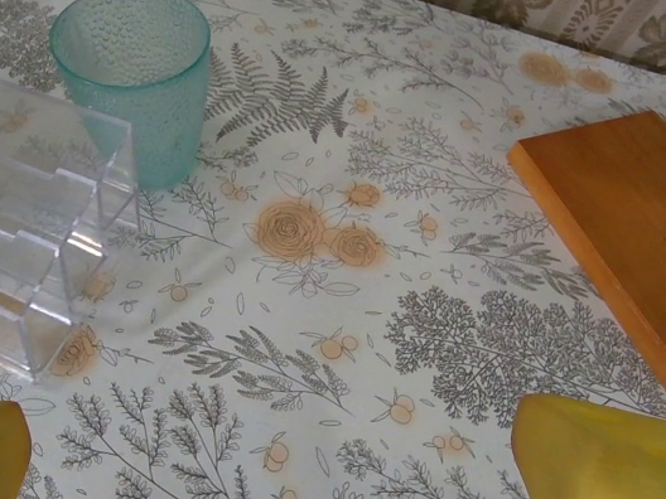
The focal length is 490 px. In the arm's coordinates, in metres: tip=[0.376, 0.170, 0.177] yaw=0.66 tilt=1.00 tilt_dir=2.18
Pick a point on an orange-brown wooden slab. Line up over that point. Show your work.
Orange-brown wooden slab: pixel (603, 212)
Where the gripper would land: (245, 495)
Offset right in the picture ≈ 0.223 m
Offset up in the picture ≈ 0.154 m
Picture right, in the arm's axes = (cos(yaw), sin(yaw)) = (cos(0.66), sin(0.66)) = (0.790, 0.613)
Picture up, in the arm's axes = (-sin(yaw), cos(yaw)) = (-0.613, 0.790)
Move = offset right × picture right + offset up × picture up = 0.223 × (0.790, 0.613) + 0.154 × (-0.613, 0.790) = (0.082, 0.258) m
Goal = tip + move = (0.376, 0.170) + (0.082, 0.258) = (0.458, 0.428) m
Length of the move = √(0.082² + 0.258²) = 0.271 m
Already lined up (within 0.02 m)? 0.271 ≥ 0.02, so no
